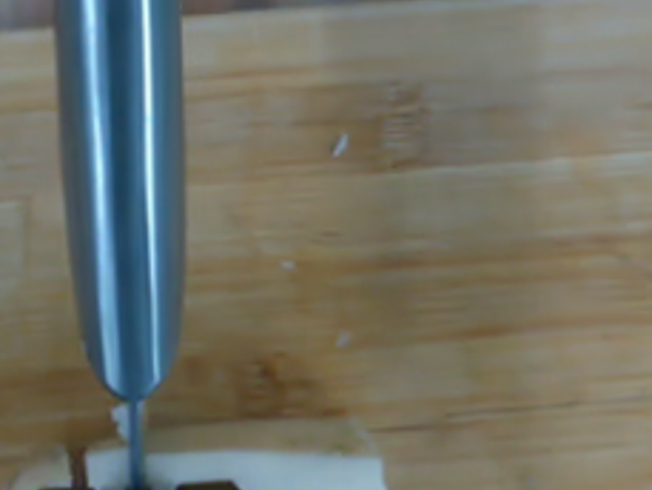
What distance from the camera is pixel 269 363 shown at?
0.30 m

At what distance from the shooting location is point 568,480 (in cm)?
31.7

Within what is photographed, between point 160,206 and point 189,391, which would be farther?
point 189,391

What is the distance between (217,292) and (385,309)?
3.9cm

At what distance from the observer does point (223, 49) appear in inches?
11.39

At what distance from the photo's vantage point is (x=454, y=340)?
1.009 feet

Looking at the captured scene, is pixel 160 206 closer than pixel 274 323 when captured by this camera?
Yes

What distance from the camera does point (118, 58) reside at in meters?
0.16

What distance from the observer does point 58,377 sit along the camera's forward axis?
0.29 meters

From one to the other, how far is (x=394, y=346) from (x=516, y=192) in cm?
4.5

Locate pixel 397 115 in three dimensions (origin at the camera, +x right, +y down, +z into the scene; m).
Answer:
(0.016, -0.030, 0.298)

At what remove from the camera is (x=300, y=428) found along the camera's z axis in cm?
29.2

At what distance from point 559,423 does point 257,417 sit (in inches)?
2.78

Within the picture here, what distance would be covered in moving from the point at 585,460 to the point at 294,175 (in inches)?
3.77

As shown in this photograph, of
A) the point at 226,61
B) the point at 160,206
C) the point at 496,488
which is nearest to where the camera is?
the point at 160,206

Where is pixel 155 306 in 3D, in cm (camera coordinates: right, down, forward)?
(-2.3, 0.8, 17.1)

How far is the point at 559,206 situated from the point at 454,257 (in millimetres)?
27

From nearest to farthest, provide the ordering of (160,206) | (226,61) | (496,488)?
(160,206), (226,61), (496,488)

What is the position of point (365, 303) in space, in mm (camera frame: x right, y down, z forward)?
(9, 13, 303)

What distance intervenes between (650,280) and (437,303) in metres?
0.05

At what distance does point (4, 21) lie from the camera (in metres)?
0.30

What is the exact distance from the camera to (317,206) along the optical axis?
0.30m
